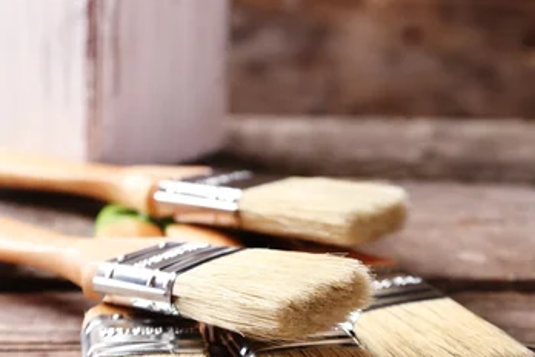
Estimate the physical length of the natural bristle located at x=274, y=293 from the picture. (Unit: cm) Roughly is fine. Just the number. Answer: 6
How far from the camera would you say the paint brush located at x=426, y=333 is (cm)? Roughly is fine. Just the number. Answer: 65
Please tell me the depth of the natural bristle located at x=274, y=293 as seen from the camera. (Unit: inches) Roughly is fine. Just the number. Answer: 24
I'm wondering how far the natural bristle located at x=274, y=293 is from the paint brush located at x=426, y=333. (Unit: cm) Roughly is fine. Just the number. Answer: 6
